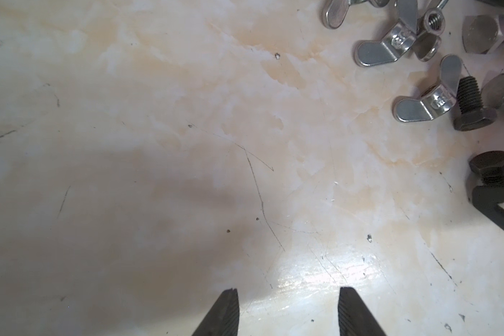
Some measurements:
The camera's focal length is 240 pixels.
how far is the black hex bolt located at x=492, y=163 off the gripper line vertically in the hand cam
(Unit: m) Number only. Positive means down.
-0.013
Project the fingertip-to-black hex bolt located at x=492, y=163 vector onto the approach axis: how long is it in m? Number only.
0.095
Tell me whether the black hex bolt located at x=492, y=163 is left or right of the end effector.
right
